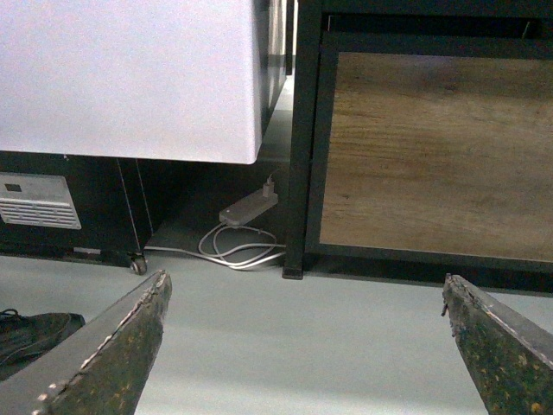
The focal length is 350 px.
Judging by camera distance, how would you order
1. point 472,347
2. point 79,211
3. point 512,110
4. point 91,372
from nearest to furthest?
point 91,372 → point 472,347 → point 512,110 → point 79,211

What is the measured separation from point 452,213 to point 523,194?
0.439 ft

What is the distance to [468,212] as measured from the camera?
70.9 centimetres

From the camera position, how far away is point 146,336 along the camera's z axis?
8.4 centimetres

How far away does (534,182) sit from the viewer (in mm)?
663

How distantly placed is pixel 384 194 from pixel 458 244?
21.0 centimetres

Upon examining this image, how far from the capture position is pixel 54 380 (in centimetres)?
5.9

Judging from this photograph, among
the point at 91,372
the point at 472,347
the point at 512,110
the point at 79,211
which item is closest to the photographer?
the point at 91,372

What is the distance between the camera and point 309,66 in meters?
0.60

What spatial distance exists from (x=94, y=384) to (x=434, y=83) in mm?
657

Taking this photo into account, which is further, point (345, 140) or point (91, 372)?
point (345, 140)

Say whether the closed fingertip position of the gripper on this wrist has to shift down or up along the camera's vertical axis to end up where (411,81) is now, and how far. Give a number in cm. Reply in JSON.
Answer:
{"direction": "up", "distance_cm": 24.4}

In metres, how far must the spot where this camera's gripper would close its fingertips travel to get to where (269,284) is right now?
0.79

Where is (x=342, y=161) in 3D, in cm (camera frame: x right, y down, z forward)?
(13.2, -9.8, 68.2)

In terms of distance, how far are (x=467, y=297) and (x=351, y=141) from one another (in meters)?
0.60

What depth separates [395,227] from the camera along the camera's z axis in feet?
2.46

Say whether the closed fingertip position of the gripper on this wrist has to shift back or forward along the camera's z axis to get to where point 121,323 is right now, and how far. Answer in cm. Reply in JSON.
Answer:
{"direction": "back", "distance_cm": 2.8}

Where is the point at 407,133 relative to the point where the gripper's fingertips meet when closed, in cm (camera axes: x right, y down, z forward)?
(23.6, -16.5, 53.7)

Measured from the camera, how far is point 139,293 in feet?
0.28

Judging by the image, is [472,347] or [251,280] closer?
[472,347]

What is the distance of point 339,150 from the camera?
0.67 m

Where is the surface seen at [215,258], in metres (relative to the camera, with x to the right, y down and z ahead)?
(-0.162, 0.127, 0.928)

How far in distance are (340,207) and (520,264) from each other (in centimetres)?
43.2

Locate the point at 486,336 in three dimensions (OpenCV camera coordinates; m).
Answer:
(0.050, 0.030, 0.082)

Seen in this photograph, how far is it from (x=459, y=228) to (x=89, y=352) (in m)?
0.79

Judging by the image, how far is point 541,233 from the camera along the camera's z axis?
72.0 cm
